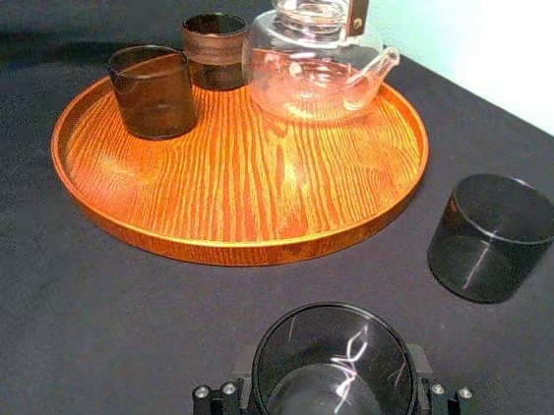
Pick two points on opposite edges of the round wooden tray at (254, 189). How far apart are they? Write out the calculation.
True size ≈ 27.7 cm
Edges: (55, 168), (420, 177)
Apparent size = sqrt((420 - 55)^2 + (177 - 168)^2) = 365 px
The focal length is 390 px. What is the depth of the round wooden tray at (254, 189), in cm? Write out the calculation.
Distance = focal length * true size / apparent size = 390 * 27.7 / 365 = 29.6 cm
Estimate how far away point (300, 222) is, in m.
0.283
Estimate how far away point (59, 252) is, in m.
0.254
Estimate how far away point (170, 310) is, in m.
0.230
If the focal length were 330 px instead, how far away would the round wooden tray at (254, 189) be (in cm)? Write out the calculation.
Distance = focal length * true size / apparent size = 330 * 27.7 / 365 = 25.0 cm
